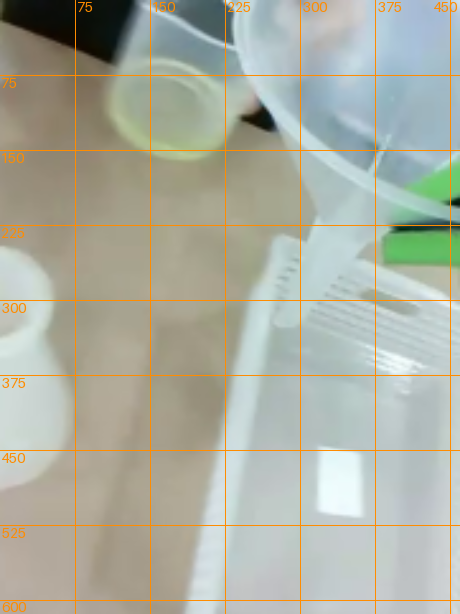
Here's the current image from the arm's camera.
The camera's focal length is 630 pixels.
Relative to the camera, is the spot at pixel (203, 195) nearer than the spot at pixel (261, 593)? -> no
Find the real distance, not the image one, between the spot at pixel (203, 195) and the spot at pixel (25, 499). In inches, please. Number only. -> 11.4
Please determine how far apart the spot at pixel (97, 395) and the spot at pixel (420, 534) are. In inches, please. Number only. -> 10.3
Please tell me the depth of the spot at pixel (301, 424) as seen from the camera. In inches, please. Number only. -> 18.1
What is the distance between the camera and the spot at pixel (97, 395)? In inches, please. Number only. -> 16.4
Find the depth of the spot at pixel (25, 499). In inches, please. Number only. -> 14.5
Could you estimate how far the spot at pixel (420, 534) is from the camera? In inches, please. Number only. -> 17.7
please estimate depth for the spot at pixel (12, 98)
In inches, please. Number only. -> 19.8
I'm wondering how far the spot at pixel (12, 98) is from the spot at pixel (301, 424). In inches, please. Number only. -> 14.2
